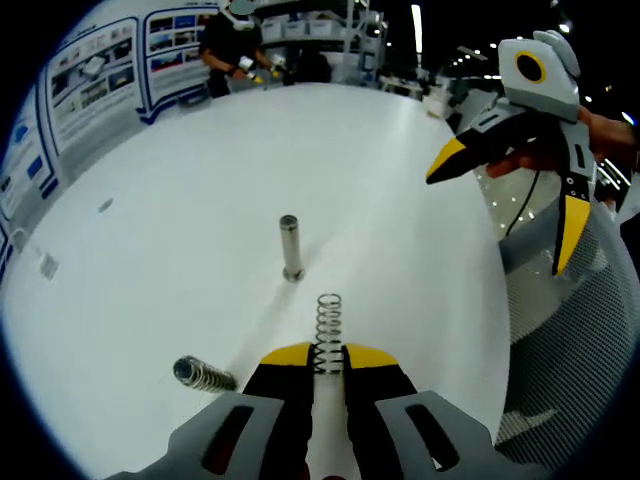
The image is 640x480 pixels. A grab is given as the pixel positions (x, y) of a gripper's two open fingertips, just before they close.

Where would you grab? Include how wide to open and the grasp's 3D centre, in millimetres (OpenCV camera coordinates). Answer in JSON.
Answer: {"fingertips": [[267, 254], [314, 250]], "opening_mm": 34, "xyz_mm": [-23, 5, 151]}

